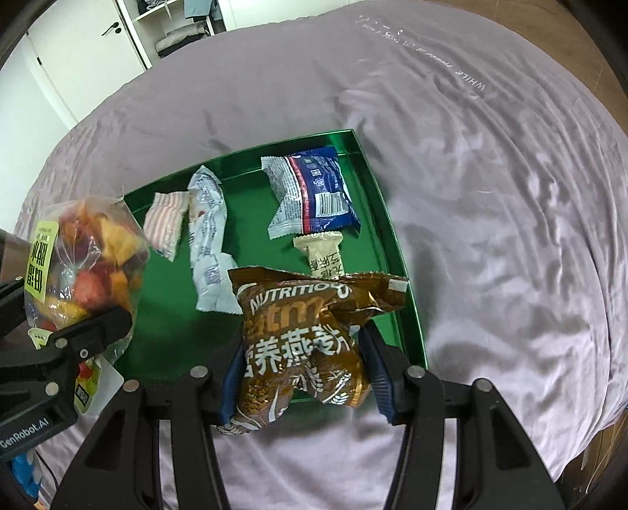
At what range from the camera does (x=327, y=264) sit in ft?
0.556

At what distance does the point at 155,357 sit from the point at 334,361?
18.0 cm

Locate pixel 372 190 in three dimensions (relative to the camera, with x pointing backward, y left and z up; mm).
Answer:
(-188, -53, 59)

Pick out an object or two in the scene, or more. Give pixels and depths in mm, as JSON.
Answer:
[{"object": "purple bed", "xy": [490, 195], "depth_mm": 184}, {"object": "brown bag", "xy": [306, 337], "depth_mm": 78}]

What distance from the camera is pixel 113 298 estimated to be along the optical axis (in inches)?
3.64

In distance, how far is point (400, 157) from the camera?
7.99 inches

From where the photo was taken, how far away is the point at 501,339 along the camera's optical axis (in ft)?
0.438

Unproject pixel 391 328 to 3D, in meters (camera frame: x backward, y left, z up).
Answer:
(-0.162, -0.060, -0.048)

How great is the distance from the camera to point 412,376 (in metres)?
0.069

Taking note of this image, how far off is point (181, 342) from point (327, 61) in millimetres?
448

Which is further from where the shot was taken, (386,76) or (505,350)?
(386,76)

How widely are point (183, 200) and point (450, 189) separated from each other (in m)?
0.261

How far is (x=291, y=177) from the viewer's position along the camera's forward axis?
174 mm

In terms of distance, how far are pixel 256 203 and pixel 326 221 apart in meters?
0.073

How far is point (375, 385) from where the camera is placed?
8.2cm

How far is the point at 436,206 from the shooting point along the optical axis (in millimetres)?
183

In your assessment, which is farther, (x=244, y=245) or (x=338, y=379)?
(x=244, y=245)
